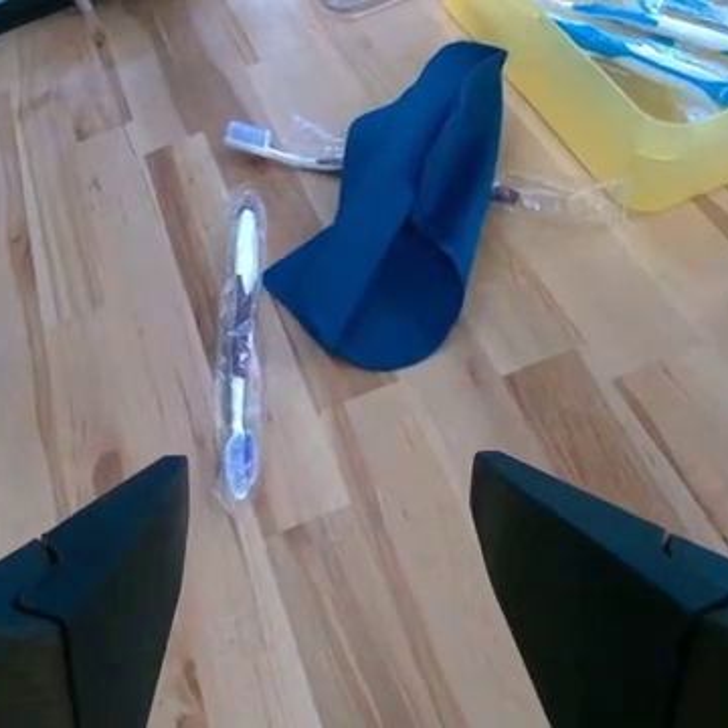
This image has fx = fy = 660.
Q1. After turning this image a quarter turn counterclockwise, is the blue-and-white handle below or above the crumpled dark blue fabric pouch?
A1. Below.

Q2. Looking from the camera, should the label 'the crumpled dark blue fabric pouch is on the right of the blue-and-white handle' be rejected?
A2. No.

